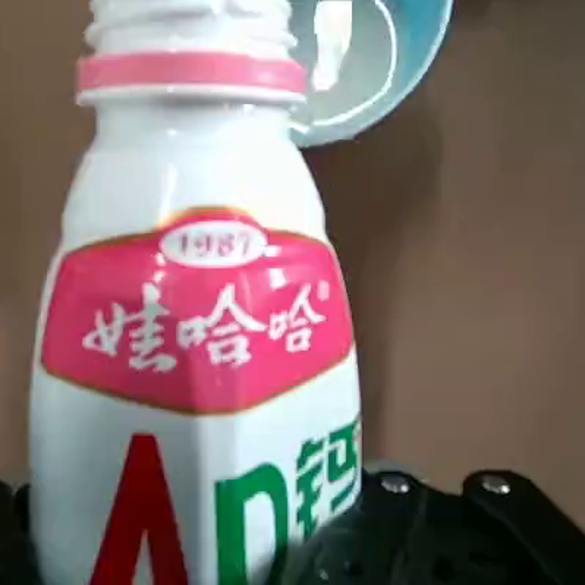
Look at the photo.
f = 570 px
In the end effector frame, the vertical misalignment between the approach axis and the bottle @ column 192, row 320 is 4.8 cm up.
Seen from the camera, the bottle @ column 192, row 320 lies at a depth of 8.2 cm.
